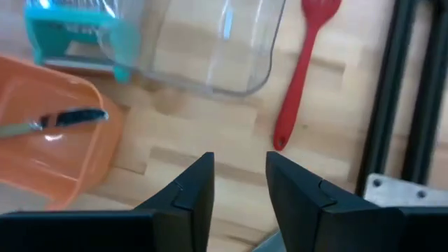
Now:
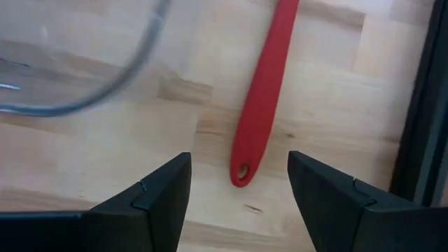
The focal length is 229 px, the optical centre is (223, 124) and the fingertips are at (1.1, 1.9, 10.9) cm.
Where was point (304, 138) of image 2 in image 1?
[313, 128]
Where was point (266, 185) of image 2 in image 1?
[292, 152]
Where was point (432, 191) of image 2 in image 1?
[380, 165]
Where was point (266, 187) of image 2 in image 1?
[292, 153]
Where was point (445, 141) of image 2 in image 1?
[386, 135]
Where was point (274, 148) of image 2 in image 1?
[296, 132]
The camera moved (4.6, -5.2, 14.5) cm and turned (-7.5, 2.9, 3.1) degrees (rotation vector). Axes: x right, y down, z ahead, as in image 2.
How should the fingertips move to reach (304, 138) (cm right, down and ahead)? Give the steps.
Same point in image 1: (313, 128)
Lens distortion: small
With the camera's turn undone = (313, 128) rotated by (7.5, -2.9, -3.1) degrees = (300, 94)
Parallax in y = 94 - 138 = -44 px
Pixels from centre = 94 - 124 = -30 px
Depth = (focal length * move down - pixels from centre * move ahead) / parallax = (229 * (-5.2) - (-30) * 14.5) / (-44) = (-1190.8 - (-435)) / (-44) = -755.8 / (-44) = 17.2 cm
Right of the camera = (x - centre x) * depth / focal length = (304 - 223) * 17.2 / 229 = 6.1 cm
Down from the camera = (y - centre y) * depth / focal length = (138 - 124) * 17.2 / 229 = 1.1 cm
Offset = (right, down, depth) - fingertips = (6.1, 1.1, 17.2) - (1.1, 1.9, 10.9) = (5.0, -0.8, 6.3) cm
If I closed now, would that point be between the fingertips? no
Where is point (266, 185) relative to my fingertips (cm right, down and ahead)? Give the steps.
Same point in image 1: (292, 152)
Lens distortion: small
With the camera's turn undone = (292, 152) rotated by (7.5, -2.9, -3.1) degrees = (280, 118)
Parallax in y = 118 - 185 = -67 px
Pixels from centre = 118 - 124 = -6 px
Depth = (focal length * move down - pixels from centre * move ahead) / parallax = (229 * (-5.2) - (-6) * 14.5) / (-67) = (-1190.8 - (-87)) / (-67) = -1103.8 / (-67) = 16.5 cm
Right of the camera = (x - centre x) * depth / focal length = (266 - 223) * 16.5 / 229 = 3.1 cm
Down from the camera = (y - centre y) * depth / focal length = (185 - 124) * 16.5 / 229 = 4.4 cm
Offset = (right, down, depth) - fingertips = (3.1, 4.4, 16.5) - (1.1, 1.9, 10.9) = (2.0, 2.5, 5.6) cm
If I closed now, would that point be between the fingertips? no
